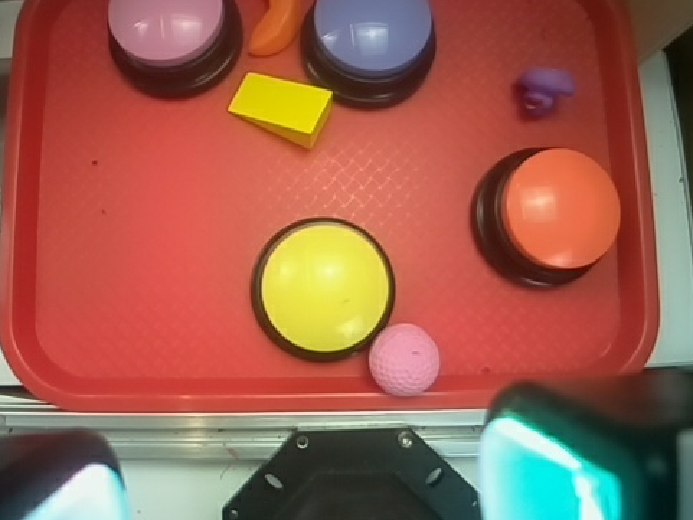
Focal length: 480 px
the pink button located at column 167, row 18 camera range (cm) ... 27.4
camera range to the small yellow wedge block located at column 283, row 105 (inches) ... 11.4
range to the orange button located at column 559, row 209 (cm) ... 28.0
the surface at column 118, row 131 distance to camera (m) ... 0.298
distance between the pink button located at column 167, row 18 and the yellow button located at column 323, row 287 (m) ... 0.183
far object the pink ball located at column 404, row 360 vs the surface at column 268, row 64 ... surface at column 268, row 64
